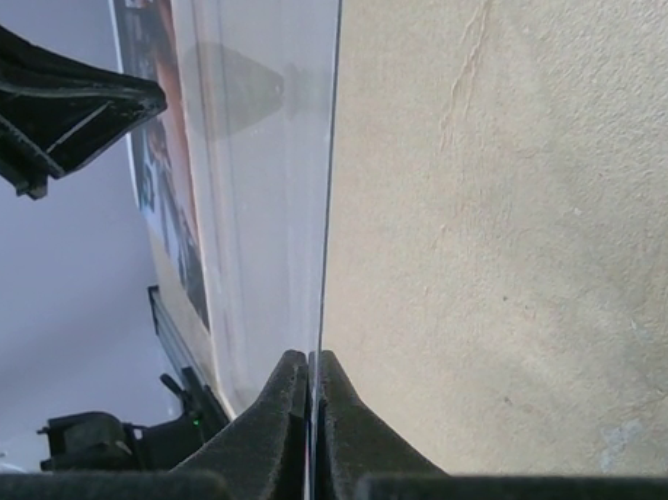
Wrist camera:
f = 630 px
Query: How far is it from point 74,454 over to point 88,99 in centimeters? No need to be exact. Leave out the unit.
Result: 31
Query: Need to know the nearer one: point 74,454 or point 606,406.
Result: point 606,406
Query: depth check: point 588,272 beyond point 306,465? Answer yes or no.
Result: Yes.
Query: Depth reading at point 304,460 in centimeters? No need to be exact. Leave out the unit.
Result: 9
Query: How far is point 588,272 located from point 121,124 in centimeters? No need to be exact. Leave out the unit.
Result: 33
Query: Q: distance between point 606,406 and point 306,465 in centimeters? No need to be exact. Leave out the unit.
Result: 8
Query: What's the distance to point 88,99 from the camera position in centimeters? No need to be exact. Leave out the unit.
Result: 38
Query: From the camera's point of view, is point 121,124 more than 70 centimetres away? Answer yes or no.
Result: No.
